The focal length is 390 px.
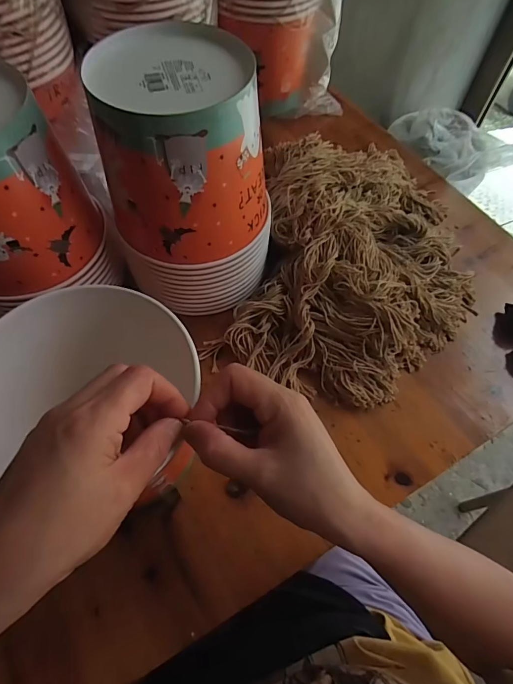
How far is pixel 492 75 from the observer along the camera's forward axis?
125.3 cm

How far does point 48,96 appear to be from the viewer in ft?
1.486

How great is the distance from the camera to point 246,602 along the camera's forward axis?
31.0 cm

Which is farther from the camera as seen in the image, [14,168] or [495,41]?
[495,41]

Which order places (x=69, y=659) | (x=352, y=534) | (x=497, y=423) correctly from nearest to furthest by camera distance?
1. (x=352, y=534)
2. (x=69, y=659)
3. (x=497, y=423)

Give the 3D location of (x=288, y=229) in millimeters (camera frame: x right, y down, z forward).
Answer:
(36, -125, 443)

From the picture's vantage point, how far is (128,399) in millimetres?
198

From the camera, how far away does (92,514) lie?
0.171 metres

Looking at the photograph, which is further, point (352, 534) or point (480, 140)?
point (480, 140)

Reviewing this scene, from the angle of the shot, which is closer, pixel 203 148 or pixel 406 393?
pixel 203 148

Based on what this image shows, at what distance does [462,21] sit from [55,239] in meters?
1.273

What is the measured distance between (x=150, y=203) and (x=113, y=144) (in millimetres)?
48

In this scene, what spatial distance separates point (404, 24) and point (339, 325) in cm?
106.6

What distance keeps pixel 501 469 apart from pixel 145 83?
1181mm

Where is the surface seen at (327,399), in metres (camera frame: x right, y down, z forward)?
(0.073, 0.061, 0.397)

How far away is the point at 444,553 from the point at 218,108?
34.0 centimetres

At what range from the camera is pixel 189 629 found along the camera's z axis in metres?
0.299

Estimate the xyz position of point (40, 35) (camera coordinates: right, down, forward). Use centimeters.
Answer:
(-21.5, -30.4, 40.7)

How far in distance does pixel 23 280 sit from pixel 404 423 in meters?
0.392

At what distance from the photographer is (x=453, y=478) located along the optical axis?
1.031 meters

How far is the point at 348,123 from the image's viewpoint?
637 millimetres

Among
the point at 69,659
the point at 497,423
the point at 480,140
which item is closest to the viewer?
the point at 69,659

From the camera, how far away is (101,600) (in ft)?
1.001
